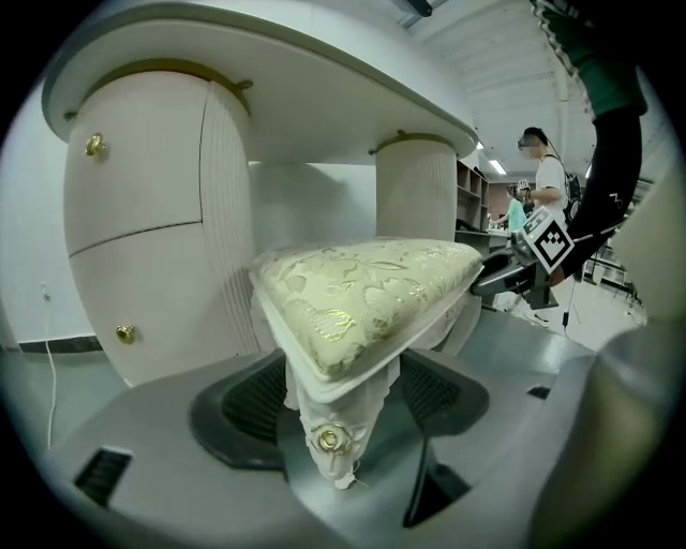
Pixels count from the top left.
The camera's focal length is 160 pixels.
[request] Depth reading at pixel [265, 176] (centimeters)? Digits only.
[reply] 57.5
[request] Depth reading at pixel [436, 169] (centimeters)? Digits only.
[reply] 38.4
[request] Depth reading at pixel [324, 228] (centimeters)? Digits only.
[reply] 76.2
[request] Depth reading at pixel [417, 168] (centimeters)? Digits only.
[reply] 39.8
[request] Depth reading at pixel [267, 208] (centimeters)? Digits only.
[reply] 61.8
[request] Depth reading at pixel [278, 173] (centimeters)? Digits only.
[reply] 59.6
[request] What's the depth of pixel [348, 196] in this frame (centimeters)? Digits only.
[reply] 78.0
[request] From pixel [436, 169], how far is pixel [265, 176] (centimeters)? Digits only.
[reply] 63.2
